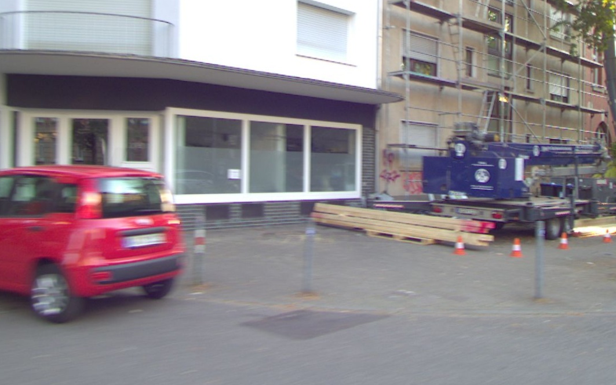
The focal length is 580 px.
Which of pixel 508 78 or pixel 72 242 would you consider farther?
pixel 508 78

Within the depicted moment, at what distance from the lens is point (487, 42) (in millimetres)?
20483

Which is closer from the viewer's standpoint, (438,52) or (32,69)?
(32,69)

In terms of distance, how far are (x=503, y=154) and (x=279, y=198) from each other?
545 cm

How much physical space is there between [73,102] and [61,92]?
31cm

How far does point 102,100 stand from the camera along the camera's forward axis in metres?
12.0

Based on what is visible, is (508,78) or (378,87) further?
(508,78)

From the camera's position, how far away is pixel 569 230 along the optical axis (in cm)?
1358

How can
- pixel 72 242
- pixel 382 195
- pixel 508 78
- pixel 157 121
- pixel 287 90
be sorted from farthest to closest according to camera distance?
1. pixel 508 78
2. pixel 382 195
3. pixel 287 90
4. pixel 157 121
5. pixel 72 242

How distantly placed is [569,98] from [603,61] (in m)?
2.16

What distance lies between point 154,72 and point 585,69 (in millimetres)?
21513

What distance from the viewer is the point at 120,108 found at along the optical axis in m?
12.4

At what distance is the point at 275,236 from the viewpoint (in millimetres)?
12077

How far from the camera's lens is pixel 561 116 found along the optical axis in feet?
80.6

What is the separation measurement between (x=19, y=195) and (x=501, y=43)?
1915 cm

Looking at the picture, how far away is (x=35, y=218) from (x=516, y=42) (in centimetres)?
1628

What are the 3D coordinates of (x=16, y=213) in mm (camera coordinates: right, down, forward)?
(-3145, 217, 6196)

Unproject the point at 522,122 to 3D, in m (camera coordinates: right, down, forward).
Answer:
(8.39, -2.66, 22.39)

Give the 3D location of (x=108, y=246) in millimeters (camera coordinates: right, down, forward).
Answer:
(-1991, 510, 5755)

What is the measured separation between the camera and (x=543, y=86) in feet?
76.8

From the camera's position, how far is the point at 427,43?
18.4 meters

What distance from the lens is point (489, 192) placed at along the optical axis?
11.6m

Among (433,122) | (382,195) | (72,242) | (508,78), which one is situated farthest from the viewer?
(508,78)
